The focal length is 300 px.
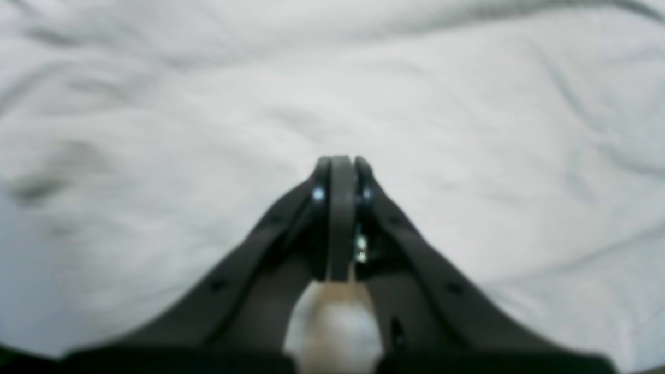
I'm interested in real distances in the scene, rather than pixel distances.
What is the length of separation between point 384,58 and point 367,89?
0.055 feet

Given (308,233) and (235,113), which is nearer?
(308,233)

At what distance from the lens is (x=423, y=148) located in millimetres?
143

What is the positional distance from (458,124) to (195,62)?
0.413 ft

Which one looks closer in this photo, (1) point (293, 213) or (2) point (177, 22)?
(1) point (293, 213)

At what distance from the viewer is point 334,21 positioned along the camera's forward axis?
0.450ft

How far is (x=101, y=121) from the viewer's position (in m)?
0.142

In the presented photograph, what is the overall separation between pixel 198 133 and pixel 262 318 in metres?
0.099

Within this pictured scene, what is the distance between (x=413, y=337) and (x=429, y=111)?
0.351ft

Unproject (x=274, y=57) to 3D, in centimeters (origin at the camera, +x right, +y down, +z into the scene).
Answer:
(-2.6, -5.9, 13.7)

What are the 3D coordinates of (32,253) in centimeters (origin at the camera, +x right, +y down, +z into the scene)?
(-15.1, 3.4, 14.7)

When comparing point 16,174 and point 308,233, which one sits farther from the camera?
point 16,174

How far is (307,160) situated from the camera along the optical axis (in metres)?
0.142

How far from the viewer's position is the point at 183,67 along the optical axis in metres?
0.137

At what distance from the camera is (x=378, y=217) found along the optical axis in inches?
3.49

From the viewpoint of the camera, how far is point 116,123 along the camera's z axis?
0.141 meters

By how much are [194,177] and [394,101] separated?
10.1 cm

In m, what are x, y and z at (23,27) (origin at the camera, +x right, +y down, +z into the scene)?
(-0.145, -0.075, 0.139)

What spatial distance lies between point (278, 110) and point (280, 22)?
0.129ft

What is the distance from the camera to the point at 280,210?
9.2cm

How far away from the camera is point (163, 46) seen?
136 millimetres
